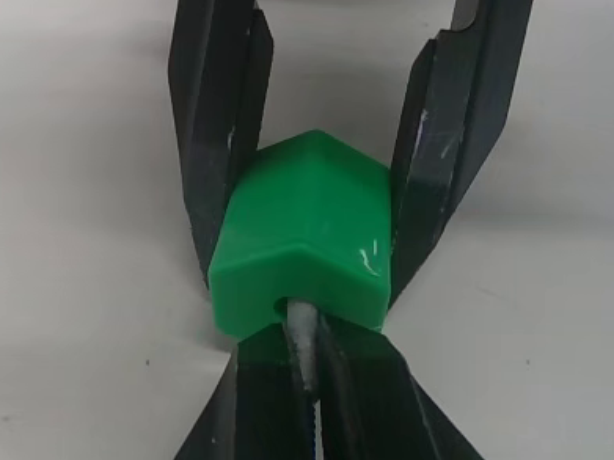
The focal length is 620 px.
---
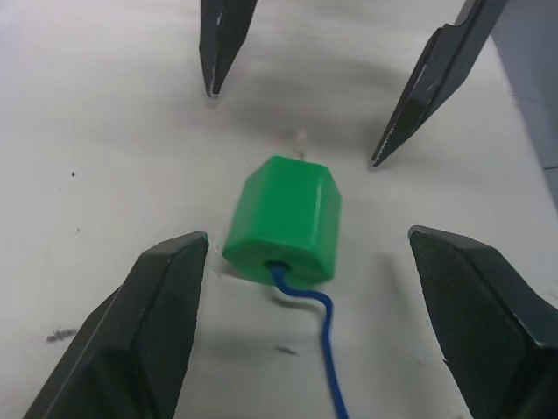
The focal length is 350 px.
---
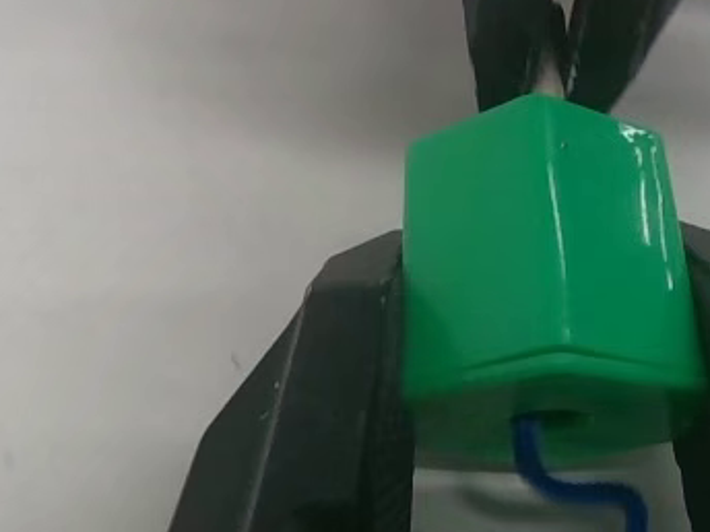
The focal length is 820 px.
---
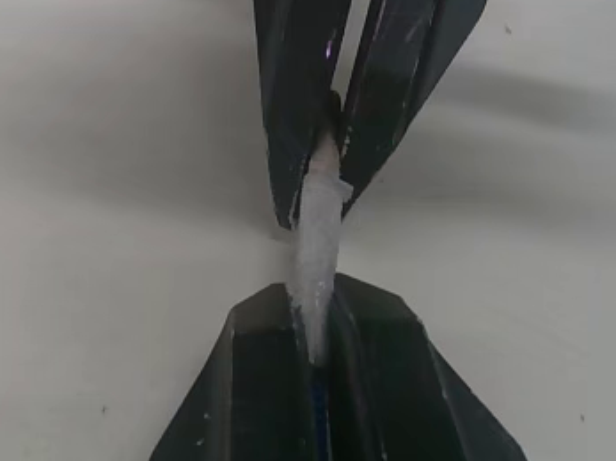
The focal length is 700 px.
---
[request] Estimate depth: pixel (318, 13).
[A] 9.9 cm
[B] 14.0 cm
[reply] A
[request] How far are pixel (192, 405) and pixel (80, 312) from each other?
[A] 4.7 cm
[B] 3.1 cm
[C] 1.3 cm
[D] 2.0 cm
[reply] B
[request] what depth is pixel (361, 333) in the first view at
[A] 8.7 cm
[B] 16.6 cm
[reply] A
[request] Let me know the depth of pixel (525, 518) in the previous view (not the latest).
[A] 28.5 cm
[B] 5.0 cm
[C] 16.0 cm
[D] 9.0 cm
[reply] D
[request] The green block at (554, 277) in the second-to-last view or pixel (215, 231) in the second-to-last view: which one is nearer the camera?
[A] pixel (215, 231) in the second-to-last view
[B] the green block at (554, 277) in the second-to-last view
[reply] B
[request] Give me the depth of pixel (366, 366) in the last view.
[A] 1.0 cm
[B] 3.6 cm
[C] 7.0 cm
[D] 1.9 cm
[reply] C
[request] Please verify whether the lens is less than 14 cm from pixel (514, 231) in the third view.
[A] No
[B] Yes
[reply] B
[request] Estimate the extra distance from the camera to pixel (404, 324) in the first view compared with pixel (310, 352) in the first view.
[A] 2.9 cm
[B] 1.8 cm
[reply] A
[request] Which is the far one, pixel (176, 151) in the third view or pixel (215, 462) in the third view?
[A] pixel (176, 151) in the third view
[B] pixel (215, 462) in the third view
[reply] A
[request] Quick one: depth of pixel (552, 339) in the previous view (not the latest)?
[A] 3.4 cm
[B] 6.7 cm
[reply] B
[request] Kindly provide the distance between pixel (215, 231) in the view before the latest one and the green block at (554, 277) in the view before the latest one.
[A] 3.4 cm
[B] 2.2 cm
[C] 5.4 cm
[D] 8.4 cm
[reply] C
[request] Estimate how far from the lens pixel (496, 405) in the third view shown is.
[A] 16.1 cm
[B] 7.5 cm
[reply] B
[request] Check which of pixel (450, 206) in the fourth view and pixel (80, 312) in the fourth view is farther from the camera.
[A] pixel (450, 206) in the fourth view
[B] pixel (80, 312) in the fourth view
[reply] A
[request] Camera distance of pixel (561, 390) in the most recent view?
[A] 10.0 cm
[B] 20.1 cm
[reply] A
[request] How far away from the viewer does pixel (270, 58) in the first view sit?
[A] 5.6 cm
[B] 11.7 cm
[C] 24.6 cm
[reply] B
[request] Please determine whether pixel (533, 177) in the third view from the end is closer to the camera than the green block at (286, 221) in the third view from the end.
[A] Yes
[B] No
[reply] B
